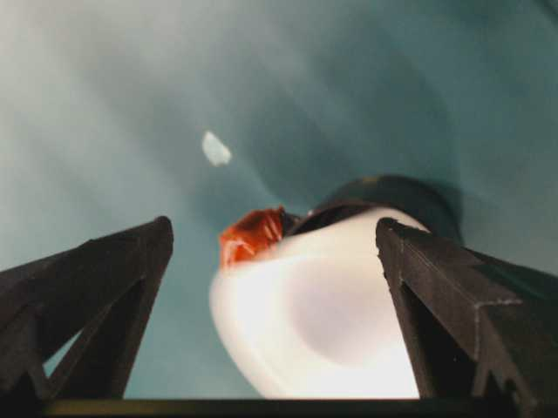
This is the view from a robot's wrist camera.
From where the picture was taken, the cup located at [323, 323] is about 0.231 m away.
The nearer to the camera, of point [379, 389] and point [275, 50], is point [379, 389].
Point [355, 187] and the cup located at [323, 323] are 0.075 m apart.
The camera sees the handle located at [252, 234] at a depth of 0.237 m.
In the real scene, the handle located at [252, 234] and point [379, 389] are separated by 0.084 m, point to point.
In the depth comparison of point [99, 215] and point [355, 187], the closer one is point [355, 187].
Along the camera's viewing axis, point [509, 122] is 0.245 m out.
